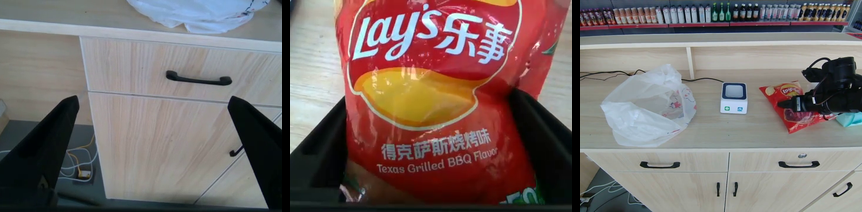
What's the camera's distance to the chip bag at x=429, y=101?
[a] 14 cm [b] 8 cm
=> b
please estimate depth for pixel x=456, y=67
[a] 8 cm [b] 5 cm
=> a
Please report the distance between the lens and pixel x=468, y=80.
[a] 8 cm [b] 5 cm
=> a
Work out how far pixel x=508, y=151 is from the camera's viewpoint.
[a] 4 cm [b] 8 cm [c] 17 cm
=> b
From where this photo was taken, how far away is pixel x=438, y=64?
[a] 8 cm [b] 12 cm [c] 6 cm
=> a
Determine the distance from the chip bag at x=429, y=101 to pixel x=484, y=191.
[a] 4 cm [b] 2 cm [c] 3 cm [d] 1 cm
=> a
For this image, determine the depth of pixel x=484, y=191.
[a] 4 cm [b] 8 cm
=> b
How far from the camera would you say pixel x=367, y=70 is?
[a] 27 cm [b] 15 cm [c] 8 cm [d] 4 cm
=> c
